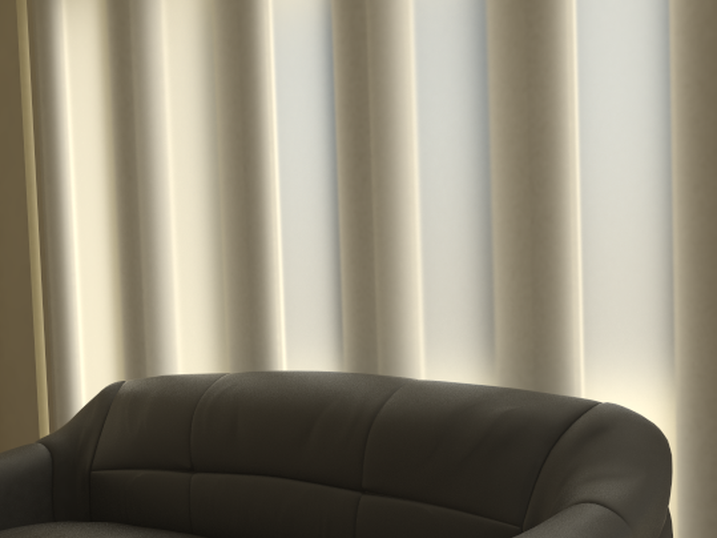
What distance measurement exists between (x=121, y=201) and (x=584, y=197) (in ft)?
6.28

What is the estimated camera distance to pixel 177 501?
364 cm

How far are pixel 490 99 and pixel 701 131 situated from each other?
0.63 m

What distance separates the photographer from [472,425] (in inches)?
121

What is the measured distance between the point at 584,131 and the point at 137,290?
1.89 metres

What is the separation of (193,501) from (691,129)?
1.78 m

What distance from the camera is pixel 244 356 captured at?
4075 mm

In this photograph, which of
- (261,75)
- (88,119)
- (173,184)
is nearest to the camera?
(261,75)

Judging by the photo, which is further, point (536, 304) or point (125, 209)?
point (125, 209)

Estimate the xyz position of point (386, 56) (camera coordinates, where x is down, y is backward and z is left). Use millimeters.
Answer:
(-642, -3675, -81)

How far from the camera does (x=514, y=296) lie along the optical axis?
3412 mm

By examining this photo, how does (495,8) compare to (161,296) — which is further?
(161,296)

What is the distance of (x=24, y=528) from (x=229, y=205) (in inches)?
51.0

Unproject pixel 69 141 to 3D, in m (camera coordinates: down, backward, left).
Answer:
(-0.50, -4.64, 1.14)

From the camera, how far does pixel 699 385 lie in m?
3.08

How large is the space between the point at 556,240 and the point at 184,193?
150 cm

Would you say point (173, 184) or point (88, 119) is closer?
point (173, 184)

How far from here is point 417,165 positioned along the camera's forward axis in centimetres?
361

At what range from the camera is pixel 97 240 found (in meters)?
4.55

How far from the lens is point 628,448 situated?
288 cm

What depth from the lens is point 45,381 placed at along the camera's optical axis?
4896 mm

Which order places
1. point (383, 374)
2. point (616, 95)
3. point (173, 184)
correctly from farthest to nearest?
point (173, 184) → point (383, 374) → point (616, 95)

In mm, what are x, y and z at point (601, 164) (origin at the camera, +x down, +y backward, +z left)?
(-273, -3242, -642)
